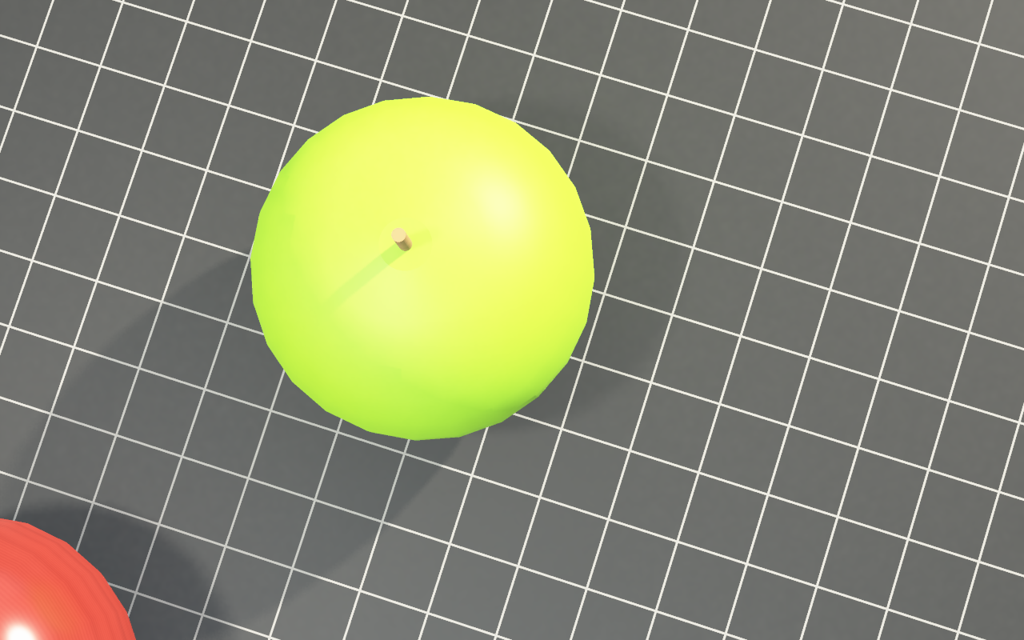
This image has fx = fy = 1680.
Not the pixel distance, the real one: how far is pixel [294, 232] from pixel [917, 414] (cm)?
Going straight from pixel [294, 232] to pixel [917, 414] covers 14cm.
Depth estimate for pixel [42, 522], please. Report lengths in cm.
From the viewpoint of this photo, pixel [42, 522] is 35cm away.
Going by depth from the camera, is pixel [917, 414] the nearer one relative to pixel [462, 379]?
no
